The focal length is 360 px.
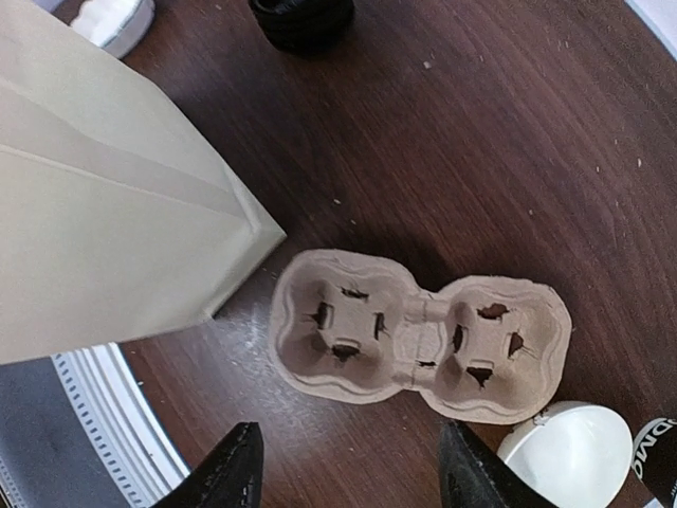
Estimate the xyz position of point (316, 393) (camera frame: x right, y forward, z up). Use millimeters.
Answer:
(-19, 242, -101)

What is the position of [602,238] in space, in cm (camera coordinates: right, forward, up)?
(22.5, 25.7, 1.1)

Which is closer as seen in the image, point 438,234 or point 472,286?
point 472,286

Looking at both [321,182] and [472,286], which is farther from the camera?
[321,182]

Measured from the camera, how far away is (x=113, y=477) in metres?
0.311

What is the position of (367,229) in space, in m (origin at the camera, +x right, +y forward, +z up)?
(0.019, 0.289, 0.018)

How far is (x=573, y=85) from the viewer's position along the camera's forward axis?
26.8cm

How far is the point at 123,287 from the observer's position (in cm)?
16.3

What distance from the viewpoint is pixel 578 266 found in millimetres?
259

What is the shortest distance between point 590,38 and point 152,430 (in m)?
0.616

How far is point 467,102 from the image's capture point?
11.16 inches

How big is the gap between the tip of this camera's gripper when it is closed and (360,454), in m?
0.220

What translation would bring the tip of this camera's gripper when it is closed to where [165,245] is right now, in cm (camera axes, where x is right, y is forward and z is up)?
(-9.5, 8.1, 5.8)

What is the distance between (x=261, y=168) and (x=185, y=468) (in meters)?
0.311

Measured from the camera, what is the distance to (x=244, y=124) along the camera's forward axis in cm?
31.4

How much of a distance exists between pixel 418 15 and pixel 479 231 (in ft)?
0.722

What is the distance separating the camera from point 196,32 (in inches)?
13.19

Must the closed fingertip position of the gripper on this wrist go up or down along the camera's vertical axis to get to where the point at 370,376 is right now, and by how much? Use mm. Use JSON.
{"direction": "down", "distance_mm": 37}

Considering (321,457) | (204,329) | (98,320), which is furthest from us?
(204,329)

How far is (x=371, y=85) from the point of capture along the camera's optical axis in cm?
29.8

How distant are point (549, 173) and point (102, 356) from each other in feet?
1.585

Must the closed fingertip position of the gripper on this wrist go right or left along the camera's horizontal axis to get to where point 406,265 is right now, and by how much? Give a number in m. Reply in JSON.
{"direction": "right", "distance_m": 0.048}

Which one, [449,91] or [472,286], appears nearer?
[472,286]

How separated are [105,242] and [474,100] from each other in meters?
0.295

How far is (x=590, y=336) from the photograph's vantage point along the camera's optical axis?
253 mm

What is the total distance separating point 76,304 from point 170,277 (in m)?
0.065

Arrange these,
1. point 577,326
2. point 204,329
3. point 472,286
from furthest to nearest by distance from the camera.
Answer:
1. point 204,329
2. point 577,326
3. point 472,286
